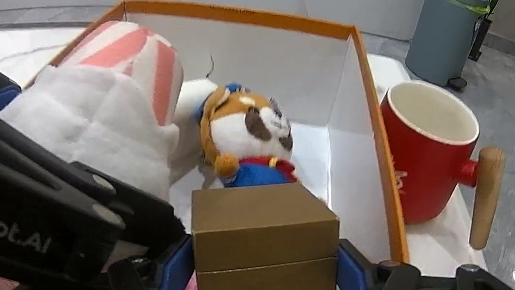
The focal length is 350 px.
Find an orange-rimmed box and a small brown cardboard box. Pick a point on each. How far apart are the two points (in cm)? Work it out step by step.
Orange-rimmed box: pixel (310, 63), depth ≈ 30.9 cm
Small brown cardboard box: pixel (264, 243), depth ≈ 10.7 cm
Difference across the image ≈ 11.5 cm
Depth difference = 30.9 - 10.7 = 20.2 cm
Distance = √(difference across the image² + depth difference²) = √(11.5² + 20.2²) = 23.2 cm
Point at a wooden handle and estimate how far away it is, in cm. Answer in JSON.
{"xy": [490, 158], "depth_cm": 22.2}
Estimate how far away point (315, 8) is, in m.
1.45
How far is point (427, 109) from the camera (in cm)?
28.3
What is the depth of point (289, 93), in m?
0.33
